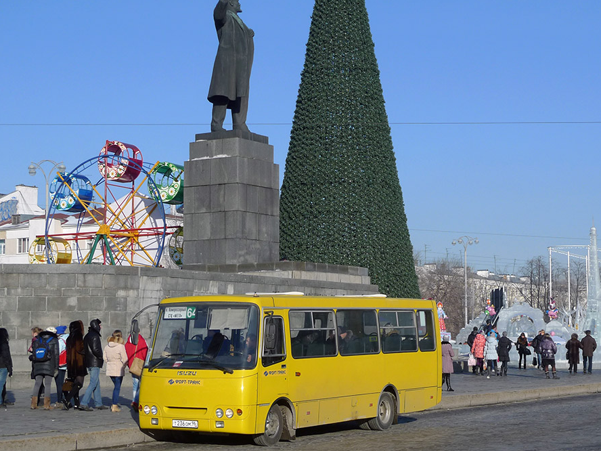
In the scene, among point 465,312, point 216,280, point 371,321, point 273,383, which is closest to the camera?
point 273,383

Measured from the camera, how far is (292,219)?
3413 centimetres

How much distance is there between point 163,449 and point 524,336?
22418 millimetres

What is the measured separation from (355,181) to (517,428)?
19454 millimetres

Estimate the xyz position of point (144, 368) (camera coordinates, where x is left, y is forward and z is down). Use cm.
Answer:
(232, 1345, 212)

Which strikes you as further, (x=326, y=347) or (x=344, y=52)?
(x=344, y=52)

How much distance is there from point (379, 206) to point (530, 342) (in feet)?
27.0

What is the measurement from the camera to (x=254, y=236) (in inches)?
1059

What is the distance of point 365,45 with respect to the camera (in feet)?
116

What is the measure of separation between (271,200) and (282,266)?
7.50 ft

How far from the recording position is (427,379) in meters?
16.8

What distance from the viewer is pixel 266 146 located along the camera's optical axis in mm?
27706

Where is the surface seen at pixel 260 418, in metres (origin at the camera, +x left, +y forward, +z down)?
(0.56, 12.74, 2.71)

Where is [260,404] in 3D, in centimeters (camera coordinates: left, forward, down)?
(57, 1271, 251)

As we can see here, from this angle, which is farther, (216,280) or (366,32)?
(366,32)

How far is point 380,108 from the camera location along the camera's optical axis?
35.4 m

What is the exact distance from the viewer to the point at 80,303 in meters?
20.7

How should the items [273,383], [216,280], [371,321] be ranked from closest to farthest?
[273,383]
[371,321]
[216,280]

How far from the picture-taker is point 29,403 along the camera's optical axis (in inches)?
665

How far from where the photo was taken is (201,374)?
1274 centimetres

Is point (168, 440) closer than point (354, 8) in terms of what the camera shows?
Yes

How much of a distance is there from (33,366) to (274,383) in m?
4.99

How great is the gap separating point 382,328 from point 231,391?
3971 millimetres
